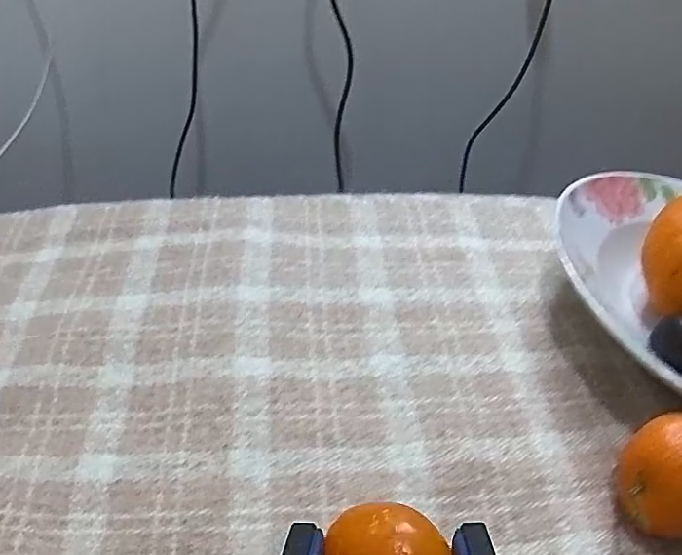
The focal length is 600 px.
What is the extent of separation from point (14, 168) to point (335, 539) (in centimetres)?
45.0

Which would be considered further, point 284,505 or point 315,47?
point 315,47

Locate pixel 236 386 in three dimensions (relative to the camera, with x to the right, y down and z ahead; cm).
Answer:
(-3.5, 3.5, 19.4)

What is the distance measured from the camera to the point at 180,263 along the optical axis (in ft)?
0.802

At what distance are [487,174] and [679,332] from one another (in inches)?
13.08

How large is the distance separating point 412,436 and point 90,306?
13.3 centimetres

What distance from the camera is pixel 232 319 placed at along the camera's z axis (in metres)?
0.219

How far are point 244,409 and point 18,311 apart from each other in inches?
4.29

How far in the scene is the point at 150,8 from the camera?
388mm

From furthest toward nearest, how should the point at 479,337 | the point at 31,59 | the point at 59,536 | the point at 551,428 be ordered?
the point at 31,59, the point at 479,337, the point at 551,428, the point at 59,536

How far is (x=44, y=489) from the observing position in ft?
0.518

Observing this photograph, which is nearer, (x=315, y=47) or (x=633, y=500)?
(x=633, y=500)

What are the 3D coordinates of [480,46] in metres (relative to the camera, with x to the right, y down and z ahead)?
(0.104, -0.184, 0.437)

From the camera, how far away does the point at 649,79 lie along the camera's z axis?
1.504 ft

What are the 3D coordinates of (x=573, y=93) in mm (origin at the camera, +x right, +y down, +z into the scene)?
(190, -162, 465)

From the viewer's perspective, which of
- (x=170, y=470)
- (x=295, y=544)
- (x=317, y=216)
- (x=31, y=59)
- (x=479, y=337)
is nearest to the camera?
(x=295, y=544)

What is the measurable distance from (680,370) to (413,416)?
0.333 feet

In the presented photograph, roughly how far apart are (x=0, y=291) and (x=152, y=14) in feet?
0.832

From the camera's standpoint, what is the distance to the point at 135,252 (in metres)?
0.250

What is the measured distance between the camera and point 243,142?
0.467m

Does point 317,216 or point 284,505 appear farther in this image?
point 317,216

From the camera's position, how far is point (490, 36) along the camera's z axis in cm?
43.2

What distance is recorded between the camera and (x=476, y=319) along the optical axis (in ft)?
0.755
